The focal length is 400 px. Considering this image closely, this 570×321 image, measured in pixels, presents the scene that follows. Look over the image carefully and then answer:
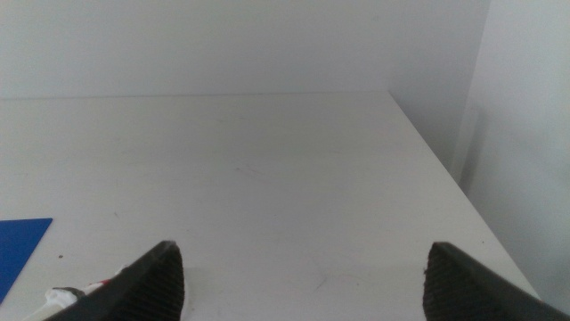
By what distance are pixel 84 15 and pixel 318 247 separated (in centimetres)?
47.0

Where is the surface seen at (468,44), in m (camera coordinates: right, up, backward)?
(0.289, 0.182, -0.637)

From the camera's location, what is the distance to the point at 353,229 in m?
0.37

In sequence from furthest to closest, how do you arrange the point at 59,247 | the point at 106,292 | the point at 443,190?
1. the point at 443,190
2. the point at 59,247
3. the point at 106,292

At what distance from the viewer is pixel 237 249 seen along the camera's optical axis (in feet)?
1.13

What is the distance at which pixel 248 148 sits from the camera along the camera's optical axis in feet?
1.62

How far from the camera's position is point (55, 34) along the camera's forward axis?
0.58 m

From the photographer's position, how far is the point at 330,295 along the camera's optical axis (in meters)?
0.30

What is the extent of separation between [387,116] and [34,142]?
0.47 metres

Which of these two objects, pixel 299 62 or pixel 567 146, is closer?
pixel 567 146

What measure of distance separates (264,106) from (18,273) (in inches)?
14.86

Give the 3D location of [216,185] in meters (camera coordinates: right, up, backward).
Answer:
(-0.072, -0.026, -0.423)

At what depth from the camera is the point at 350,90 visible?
0.66 m

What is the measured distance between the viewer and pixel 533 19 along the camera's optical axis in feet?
1.69

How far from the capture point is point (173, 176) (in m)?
0.43

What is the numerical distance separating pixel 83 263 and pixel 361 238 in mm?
232

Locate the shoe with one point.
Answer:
(76, 292)

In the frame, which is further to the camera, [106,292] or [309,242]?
[309,242]
